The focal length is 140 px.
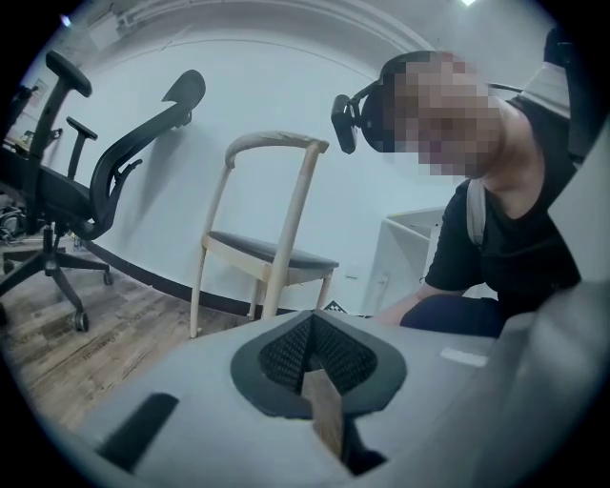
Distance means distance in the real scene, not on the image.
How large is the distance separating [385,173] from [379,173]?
0.06m

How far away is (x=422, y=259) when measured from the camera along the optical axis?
1.01 m

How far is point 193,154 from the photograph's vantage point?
0.60 metres

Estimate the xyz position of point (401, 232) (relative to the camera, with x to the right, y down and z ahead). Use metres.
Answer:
(0.672, -0.076, 0.936)

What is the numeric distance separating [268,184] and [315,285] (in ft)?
1.98

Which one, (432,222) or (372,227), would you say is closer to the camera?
(432,222)

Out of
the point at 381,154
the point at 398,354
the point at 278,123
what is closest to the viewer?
the point at 398,354

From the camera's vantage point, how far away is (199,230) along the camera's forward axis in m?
0.63

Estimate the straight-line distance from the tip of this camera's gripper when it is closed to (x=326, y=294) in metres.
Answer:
0.44

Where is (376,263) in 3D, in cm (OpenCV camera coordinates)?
(44.5, 13.7, 88.5)

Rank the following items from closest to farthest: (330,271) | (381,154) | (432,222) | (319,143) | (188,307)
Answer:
(319,143)
(330,271)
(188,307)
(432,222)
(381,154)

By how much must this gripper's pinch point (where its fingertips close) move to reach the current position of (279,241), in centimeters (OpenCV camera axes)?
(-6.2, -5.5, 15.4)

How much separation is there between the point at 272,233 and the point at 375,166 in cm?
81.4

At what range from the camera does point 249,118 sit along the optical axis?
0.67 metres

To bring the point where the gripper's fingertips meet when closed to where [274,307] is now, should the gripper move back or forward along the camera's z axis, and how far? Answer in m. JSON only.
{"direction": "forward", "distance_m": 0.146}

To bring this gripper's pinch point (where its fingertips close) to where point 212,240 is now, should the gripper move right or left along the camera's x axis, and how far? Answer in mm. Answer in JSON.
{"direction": "left", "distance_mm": 298}

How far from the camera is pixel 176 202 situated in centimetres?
59.2

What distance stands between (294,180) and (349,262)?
56.5 centimetres

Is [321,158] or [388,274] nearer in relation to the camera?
[321,158]

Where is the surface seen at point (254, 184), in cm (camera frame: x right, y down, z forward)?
(-28.6, -30.4, 69.5)

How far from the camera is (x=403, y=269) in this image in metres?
0.95

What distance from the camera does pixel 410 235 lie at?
0.96 m

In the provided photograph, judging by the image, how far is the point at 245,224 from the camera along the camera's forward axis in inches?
27.15

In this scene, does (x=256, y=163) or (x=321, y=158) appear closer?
(x=256, y=163)

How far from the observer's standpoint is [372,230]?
34.20 inches

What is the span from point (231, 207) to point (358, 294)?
0.89 metres

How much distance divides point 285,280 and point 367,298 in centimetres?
79.8
